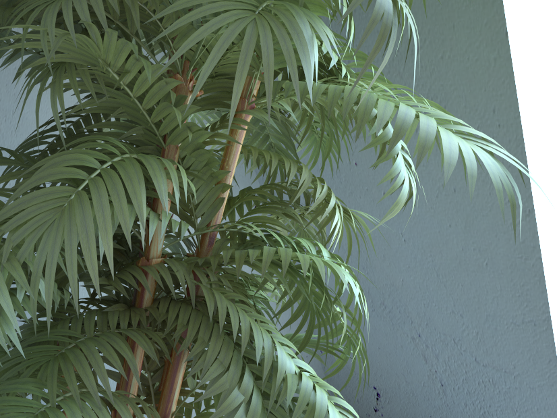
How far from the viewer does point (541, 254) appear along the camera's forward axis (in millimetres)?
1577

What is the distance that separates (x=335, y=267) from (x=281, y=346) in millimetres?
126

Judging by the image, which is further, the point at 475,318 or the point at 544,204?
the point at 475,318

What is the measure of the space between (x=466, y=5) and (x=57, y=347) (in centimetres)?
116

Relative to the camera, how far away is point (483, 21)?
1382 millimetres

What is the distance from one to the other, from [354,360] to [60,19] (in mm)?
721

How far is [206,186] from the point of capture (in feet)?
2.86

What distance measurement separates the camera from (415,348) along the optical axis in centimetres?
216

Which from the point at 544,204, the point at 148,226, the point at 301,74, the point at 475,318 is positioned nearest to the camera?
the point at 148,226

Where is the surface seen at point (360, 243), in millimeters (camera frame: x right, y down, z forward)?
(285, 120, 2094)

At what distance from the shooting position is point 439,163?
5.49 ft

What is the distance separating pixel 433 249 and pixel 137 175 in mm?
1348

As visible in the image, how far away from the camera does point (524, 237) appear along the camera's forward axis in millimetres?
1588

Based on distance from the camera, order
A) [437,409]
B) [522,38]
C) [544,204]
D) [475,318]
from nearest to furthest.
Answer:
[522,38]
[544,204]
[475,318]
[437,409]

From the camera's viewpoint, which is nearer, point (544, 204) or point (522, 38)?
point (522, 38)

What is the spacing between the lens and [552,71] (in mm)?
1505

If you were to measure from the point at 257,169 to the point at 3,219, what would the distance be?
1.75m

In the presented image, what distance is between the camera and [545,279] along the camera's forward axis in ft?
5.27

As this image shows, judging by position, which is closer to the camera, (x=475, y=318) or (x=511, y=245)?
(x=511, y=245)

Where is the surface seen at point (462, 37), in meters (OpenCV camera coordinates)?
(0.44, -0.41, 1.44)

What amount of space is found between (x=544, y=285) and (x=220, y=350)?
1.16 metres

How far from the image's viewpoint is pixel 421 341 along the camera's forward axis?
6.94 feet

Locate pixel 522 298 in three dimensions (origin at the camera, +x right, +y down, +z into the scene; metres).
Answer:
(0.68, 0.25, 1.69)
